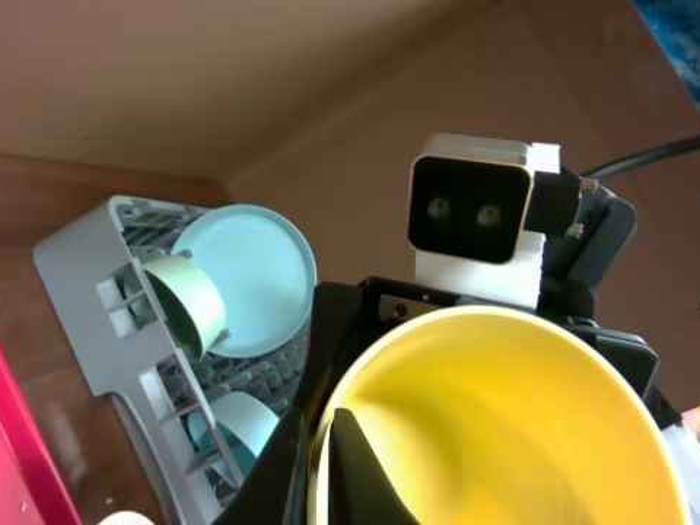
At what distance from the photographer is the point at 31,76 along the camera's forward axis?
40.1cm

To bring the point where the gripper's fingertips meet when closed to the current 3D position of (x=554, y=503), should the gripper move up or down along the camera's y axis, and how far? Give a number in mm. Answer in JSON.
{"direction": "down", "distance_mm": 25}

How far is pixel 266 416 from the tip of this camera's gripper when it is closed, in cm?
37.1

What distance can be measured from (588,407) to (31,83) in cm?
49.7

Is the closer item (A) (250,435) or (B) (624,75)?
(A) (250,435)

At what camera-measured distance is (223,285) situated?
58.0 cm

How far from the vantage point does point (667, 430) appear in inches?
10.56

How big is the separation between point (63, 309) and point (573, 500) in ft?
1.515

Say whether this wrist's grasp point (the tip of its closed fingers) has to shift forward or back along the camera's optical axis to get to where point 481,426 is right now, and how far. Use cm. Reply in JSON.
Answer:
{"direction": "forward", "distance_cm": 3.6}

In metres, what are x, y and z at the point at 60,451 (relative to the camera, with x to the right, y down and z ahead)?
(-0.243, 0.158, 0.379)

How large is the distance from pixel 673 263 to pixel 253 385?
72.0 cm

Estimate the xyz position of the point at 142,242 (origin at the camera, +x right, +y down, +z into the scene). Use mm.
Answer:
(-261, -25, 578)

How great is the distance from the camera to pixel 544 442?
12.0cm

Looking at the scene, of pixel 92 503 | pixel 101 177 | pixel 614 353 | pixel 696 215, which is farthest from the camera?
pixel 696 215

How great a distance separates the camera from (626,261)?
0.834 meters

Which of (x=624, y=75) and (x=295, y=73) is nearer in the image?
(x=295, y=73)

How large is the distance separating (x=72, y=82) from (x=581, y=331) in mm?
485

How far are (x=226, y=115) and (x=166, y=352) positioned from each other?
1.354 ft

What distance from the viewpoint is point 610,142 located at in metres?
0.834

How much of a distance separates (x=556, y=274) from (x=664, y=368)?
743mm

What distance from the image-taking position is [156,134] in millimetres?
634

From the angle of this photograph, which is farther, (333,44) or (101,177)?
(333,44)

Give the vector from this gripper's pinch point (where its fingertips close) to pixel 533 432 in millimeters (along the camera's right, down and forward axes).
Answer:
(53, 9, 27)

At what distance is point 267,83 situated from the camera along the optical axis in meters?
0.673

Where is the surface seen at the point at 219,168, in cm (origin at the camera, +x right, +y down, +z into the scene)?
(-25.0, -17.9, 89.0)

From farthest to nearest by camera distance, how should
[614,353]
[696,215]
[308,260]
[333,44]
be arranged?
[696,215]
[333,44]
[308,260]
[614,353]

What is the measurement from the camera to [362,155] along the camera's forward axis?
36.08 inches
